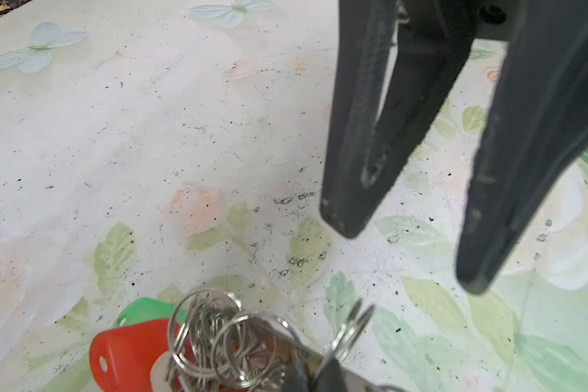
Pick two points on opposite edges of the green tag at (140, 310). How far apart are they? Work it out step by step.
True size ≈ 3.3 cm
Edge pixels: (120, 314), (172, 304)
Apparent size = √((172 - 120)² + (314 - 304)²) = 53 px
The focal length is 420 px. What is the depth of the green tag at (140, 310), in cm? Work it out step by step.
Depth = focal length · true size / apparent size = 420 · 3.3 / 53 = 26.2 cm
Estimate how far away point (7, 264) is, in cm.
29.3
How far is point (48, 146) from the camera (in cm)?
37.7
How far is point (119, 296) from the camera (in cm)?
27.3
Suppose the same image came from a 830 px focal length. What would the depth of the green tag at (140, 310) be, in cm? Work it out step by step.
Depth = focal length · true size / apparent size = 830 · 3.3 / 53 = 51.7 cm
